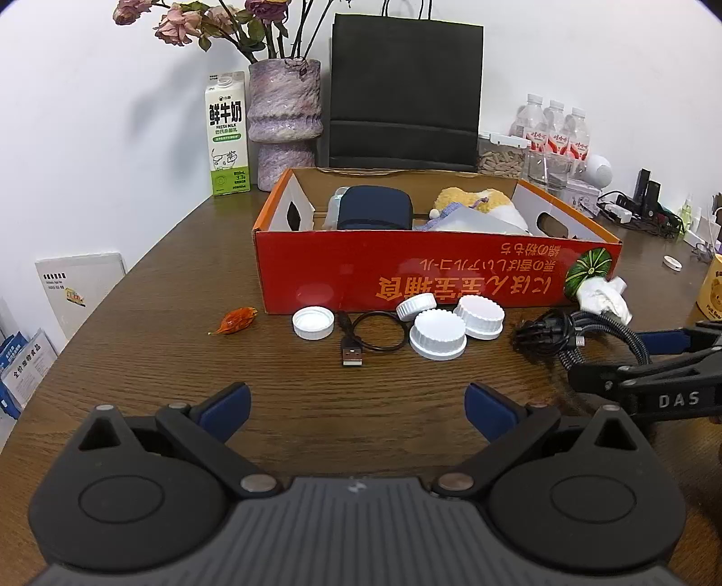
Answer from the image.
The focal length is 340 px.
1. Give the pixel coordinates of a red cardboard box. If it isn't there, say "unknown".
(433, 275)
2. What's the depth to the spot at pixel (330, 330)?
242mm.
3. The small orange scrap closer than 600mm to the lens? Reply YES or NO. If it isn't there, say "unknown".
YES.
